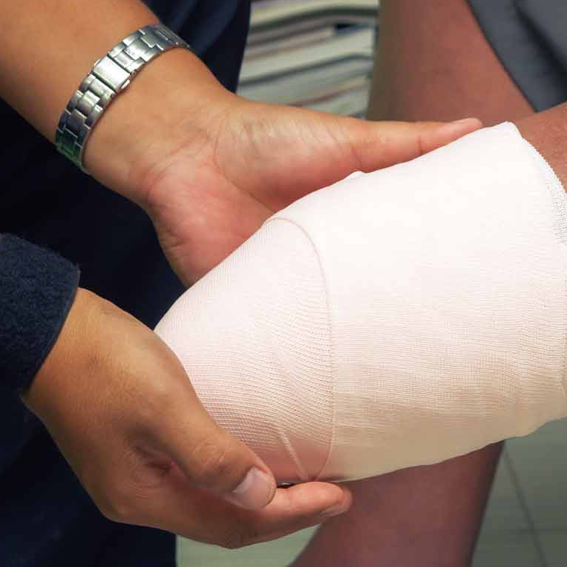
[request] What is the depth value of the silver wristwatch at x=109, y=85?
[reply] about 75.0 centimetres
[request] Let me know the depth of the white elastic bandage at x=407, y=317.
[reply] about 63.6 centimetres
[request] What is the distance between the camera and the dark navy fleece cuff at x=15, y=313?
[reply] about 62.6 centimetres
